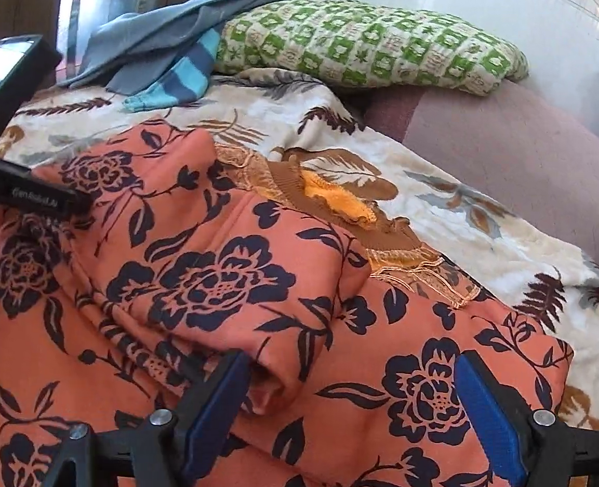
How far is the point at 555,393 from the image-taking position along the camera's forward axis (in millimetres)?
151

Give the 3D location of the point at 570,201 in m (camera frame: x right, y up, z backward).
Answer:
(0.419, 0.076, -0.367)

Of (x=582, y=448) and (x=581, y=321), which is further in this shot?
(x=581, y=321)

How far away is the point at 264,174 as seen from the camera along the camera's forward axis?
0.925ft

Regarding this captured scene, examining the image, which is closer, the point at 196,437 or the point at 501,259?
the point at 196,437

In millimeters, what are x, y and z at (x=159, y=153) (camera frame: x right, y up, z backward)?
(-138, 87, -281)

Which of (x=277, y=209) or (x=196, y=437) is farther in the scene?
(x=277, y=209)

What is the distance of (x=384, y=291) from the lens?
0.693 feet

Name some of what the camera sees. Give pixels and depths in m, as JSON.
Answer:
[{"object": "green checked pillow", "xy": [370, 42], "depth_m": 0.420}, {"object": "mauve cushion", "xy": [514, 157], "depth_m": 0.409}]

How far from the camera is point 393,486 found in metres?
0.120

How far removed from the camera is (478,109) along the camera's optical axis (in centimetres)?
42.6

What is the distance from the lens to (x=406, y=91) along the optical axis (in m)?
0.482

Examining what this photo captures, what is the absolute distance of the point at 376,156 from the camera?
17.00 inches

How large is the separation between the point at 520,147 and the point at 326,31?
14.43 inches

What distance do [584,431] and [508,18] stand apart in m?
0.862

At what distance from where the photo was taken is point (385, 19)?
41.7 cm

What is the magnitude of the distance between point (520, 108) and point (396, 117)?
0.220 metres

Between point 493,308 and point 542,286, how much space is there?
0.334 feet
